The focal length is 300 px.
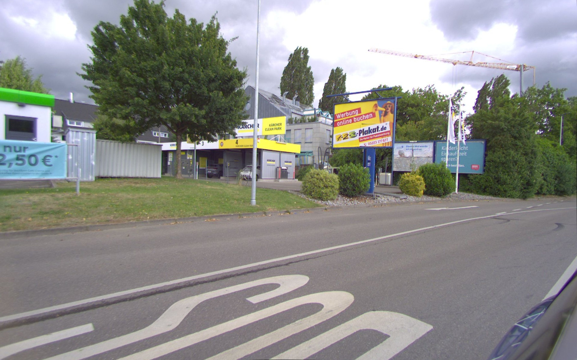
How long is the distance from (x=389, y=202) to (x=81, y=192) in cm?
1275

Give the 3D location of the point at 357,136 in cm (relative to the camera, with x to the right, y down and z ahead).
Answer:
(421, -222, 1730)

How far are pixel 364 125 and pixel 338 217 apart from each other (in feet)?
28.0

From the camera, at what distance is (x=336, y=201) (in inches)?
524

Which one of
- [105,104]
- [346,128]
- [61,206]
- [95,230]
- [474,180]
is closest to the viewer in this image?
[95,230]

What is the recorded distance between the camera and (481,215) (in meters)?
12.4

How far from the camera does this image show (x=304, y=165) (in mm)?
37132

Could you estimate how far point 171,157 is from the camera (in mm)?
33895

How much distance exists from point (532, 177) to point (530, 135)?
3238 mm

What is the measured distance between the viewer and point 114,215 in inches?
294

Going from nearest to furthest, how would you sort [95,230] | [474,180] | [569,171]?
[95,230] < [474,180] < [569,171]

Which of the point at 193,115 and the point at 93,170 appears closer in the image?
the point at 193,115

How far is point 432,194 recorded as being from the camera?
1963cm

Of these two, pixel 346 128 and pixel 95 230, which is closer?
pixel 95 230

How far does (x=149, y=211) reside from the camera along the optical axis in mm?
8159

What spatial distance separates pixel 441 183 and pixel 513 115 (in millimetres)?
10177

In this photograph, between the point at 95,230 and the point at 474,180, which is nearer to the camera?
the point at 95,230

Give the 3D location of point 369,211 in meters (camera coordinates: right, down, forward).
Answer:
(3.38, 1.35, 11.90)

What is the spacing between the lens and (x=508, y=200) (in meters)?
20.5

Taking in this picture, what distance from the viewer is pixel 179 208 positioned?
29.1ft

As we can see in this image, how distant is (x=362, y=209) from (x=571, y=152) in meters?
29.8

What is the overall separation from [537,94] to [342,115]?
27.4 meters

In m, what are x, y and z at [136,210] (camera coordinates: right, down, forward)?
(-4.00, 0.88, 8.04)
